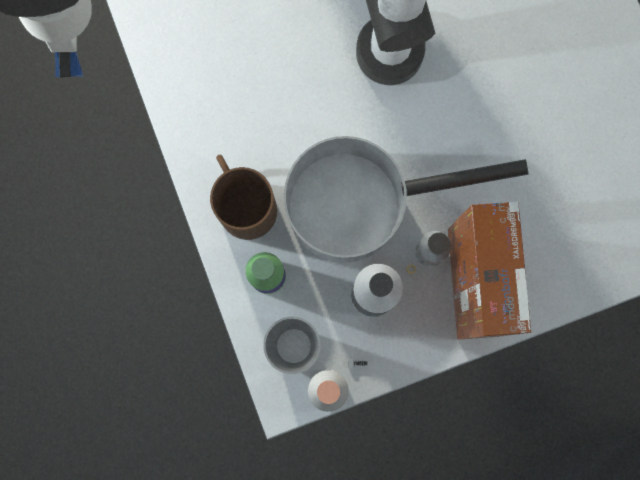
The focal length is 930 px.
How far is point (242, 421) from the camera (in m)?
2.19
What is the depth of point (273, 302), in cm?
135.8
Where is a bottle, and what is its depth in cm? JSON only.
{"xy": [328, 390], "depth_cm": 120.6}
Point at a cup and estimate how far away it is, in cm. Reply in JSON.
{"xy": [291, 345], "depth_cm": 134.6}
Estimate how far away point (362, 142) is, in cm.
129.9
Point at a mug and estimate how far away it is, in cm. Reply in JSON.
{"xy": [243, 201], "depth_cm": 137.3}
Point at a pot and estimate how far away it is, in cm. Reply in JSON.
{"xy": [361, 195], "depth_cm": 137.4}
